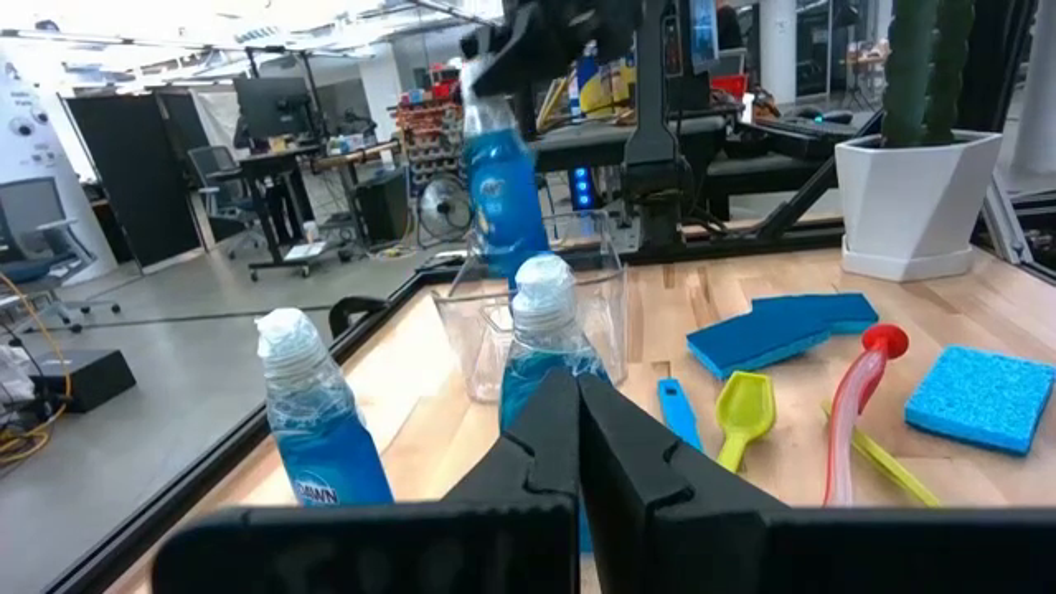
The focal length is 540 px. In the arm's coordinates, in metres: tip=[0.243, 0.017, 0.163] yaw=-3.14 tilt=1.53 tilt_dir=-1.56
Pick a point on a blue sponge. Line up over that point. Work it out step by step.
Blue sponge: pixel (980, 396)
Spot straight below the gripper: below the image
Gap right in the image ≈ 0.251 m
Gap up in the image ≈ 0.198 m
Image right, in the arm's axes = (cos(yaw), sin(yaw)) = (cos(-3.14), sin(-3.14)) = (-1.000, -0.002)
Image up, in the arm's axes = (-sin(yaw), cos(yaw)) = (0.002, -1.000)
Move = gap right × image right + gap up × image up = 0.251 × (-1.000, -0.002) + 0.198 × (0.002, -1.000) = (-0.251, -0.199) m
New position = tip + move = (0.243, 0.017) + (-0.251, -0.199) = (-0.008, -0.182) m
Length of the move = √((-0.251)² + (-0.199)²) = 0.320 m
Lined up before the move (within 0.02 m)? 0.320 ≥ 0.02, so no
